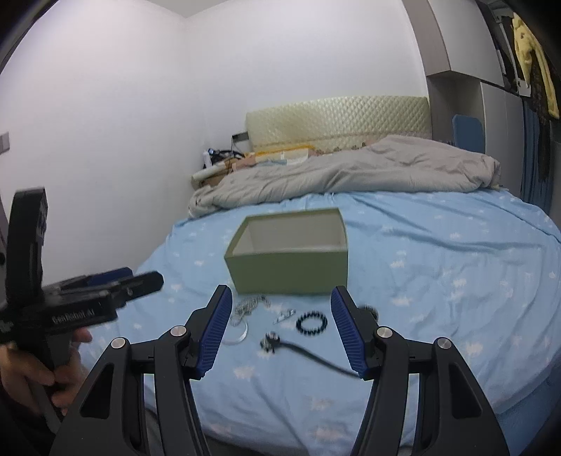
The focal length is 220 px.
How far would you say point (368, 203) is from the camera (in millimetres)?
739

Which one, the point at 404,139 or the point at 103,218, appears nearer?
the point at 103,218

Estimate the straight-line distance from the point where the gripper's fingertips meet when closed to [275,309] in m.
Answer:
0.31

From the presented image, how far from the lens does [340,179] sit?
2.851 feet

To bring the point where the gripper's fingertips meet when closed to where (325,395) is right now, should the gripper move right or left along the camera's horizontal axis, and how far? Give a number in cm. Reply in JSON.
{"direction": "right", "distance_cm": 6.5}

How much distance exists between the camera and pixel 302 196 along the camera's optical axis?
36.53 inches

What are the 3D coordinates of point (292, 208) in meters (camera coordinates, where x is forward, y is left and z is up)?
(0.836, -0.056, 0.100)

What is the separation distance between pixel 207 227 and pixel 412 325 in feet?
2.59

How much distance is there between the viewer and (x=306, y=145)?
6.032 feet

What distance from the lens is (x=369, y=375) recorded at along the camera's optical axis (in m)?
0.06

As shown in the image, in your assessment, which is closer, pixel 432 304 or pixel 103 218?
pixel 432 304

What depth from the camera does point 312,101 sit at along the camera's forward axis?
5.434 feet

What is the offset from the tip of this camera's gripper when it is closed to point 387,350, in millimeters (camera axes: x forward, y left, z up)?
(-64, -39, -7)

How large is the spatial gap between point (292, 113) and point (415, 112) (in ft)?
3.85

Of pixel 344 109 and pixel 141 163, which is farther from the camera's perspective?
pixel 344 109

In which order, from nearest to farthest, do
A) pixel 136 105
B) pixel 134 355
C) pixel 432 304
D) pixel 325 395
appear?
pixel 134 355 < pixel 325 395 < pixel 432 304 < pixel 136 105

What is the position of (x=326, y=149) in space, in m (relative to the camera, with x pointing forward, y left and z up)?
(1.824, -0.436, 0.773)

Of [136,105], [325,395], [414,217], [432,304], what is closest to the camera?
[325,395]

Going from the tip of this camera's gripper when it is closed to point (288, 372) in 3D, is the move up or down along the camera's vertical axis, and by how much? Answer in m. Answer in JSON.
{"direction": "down", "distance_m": 0.175}

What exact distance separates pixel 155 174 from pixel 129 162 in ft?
0.84

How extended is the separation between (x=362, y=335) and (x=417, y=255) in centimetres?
48.8

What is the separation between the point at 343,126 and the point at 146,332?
6.474ft

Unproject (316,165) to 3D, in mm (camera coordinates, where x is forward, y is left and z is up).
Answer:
(1218, -224, 409)

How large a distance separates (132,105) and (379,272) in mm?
1629

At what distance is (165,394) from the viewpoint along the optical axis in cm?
4.6

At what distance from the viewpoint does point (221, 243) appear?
70.4cm

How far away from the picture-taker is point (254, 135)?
6.236 ft
